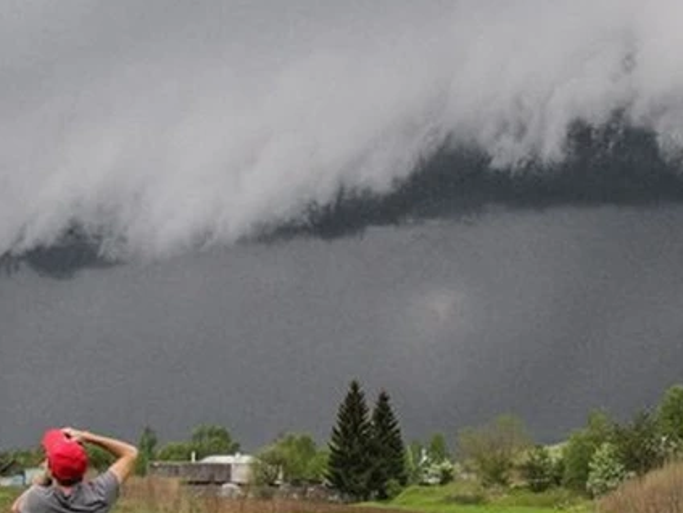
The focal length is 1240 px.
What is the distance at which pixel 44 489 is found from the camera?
8.93 m

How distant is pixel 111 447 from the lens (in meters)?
9.56

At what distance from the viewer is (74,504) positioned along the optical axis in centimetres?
891

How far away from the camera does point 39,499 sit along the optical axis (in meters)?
8.86

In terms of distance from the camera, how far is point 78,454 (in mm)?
8934

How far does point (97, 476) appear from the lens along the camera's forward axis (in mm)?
9199
